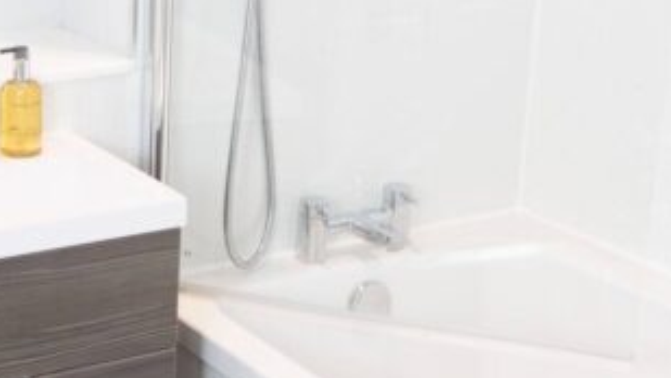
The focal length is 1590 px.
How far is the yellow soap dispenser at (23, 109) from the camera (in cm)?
251.0
